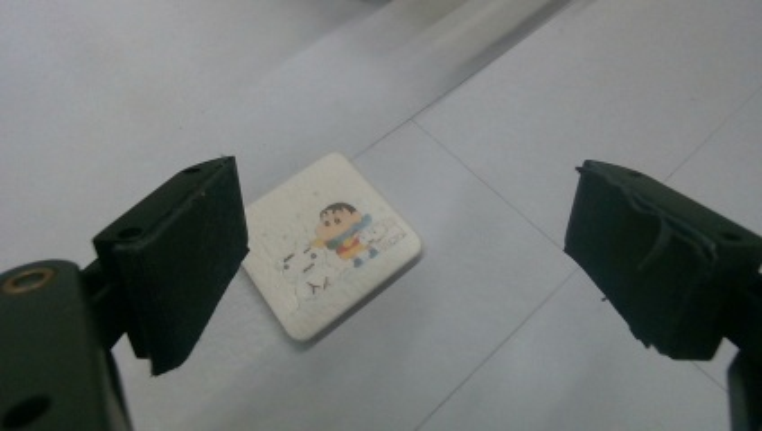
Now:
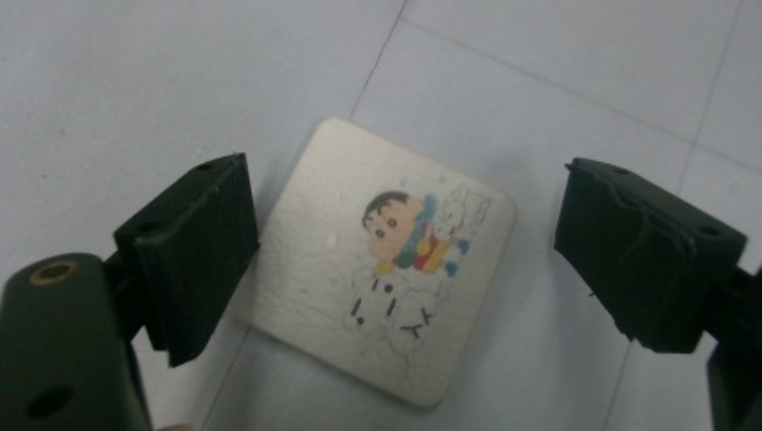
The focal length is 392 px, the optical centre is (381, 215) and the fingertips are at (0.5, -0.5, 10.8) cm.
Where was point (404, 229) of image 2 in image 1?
[342, 227]
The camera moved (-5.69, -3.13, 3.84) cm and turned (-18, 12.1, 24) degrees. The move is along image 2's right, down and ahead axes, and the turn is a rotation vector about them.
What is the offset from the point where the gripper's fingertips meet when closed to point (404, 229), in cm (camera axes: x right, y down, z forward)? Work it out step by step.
Match in image 1: (342, 227)
Lens distortion: small
Without the rotation = (342, 227) rotated by (18, -12.1, -24) degrees = (236, 137)
Shift in x = 236 − 404 = -168 px
Pixels from centre = 236 − 381 = -145 px
Depth = (focal length × move right − pixels from centre × move ahead) ÷ shift = (392 × (-5.69) − (-145) × 3.84) ÷ (-168) = (-2230.48 − (-556.8)) ÷ (-168) = -1673.68 ÷ (-168) = 10.0 cm
Right of the camera = (x − centre x) × depth ÷ focal length = (404 − 381) × 10.0 ÷ 392 = 0.6 cm
Down from the camera = (y − centre y) × depth ÷ focal length = (229 − 215) × 10.0 ÷ 392 = 0.4 cm
From the fingertips = (right, down, depth) − fingertips = (0.6, 0.4, 10.0) − (0.5, -0.5, 10.8) = (0.1, 0.9, -0.8) cm
Between the fingers? yes
